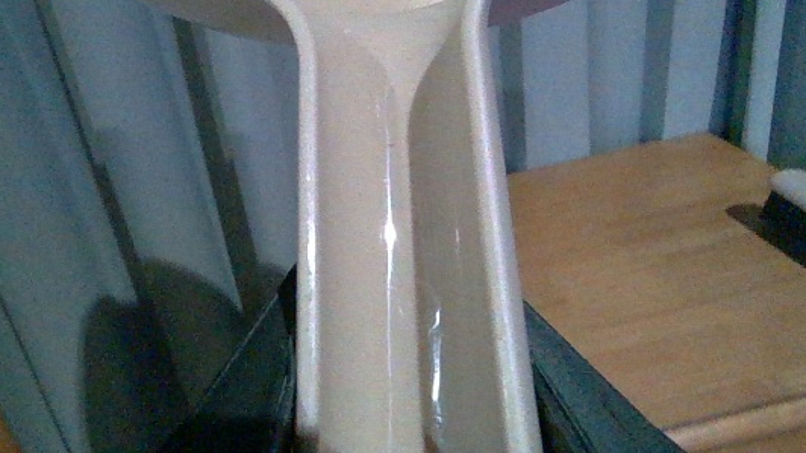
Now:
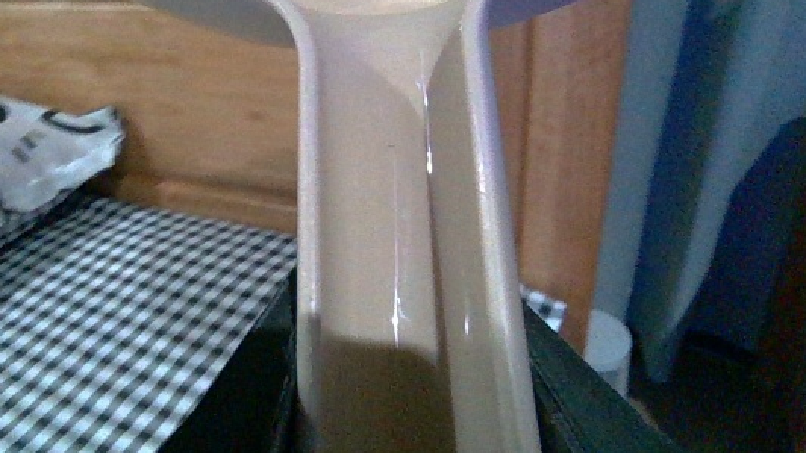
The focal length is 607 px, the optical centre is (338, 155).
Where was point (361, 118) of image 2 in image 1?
moved
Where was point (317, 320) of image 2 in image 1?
moved
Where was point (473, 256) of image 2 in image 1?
on the gripper
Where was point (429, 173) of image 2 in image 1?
moved
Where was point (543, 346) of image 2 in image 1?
on the gripper
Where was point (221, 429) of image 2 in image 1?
on the gripper
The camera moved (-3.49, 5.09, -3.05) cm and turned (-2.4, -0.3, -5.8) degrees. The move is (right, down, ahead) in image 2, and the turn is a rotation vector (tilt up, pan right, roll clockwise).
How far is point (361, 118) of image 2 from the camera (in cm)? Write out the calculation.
In image 1: it moved, so can't triangulate
Estimated depth ≈ 10.2 cm
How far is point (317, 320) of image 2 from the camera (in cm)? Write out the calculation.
In image 1: it moved, so can't triangulate
Estimated depth ≈ 7.9 cm
